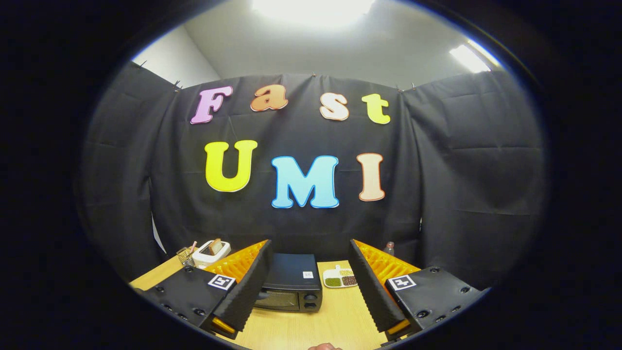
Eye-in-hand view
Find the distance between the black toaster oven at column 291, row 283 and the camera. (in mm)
310 mm

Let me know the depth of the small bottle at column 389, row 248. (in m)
0.545 m

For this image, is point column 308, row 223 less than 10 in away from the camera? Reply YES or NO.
NO

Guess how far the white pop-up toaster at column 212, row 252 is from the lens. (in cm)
41.4 cm

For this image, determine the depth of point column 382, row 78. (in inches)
37.9 in

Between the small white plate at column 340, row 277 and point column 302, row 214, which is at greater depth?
point column 302, row 214

